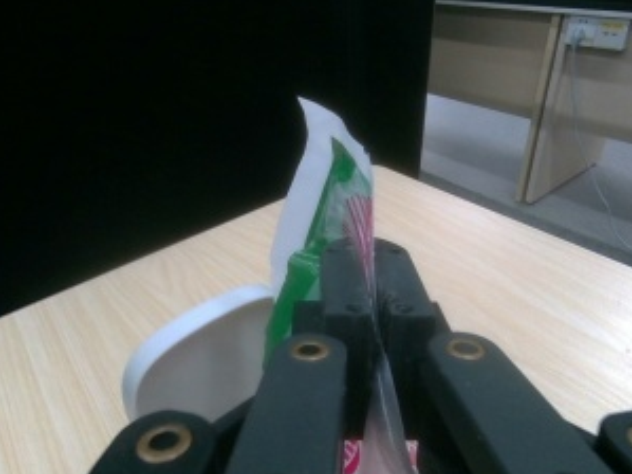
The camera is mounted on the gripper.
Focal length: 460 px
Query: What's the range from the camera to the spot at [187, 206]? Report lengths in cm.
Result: 83.9 cm from the camera.
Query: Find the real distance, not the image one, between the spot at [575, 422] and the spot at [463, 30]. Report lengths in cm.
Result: ~171.2 cm
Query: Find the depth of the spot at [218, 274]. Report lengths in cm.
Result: That's 47.5 cm.
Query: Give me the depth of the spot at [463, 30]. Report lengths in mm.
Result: Its depth is about 1722 mm.
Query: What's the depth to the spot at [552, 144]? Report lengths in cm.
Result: Its depth is about 175.2 cm.
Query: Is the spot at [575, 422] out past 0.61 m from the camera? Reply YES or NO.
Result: NO
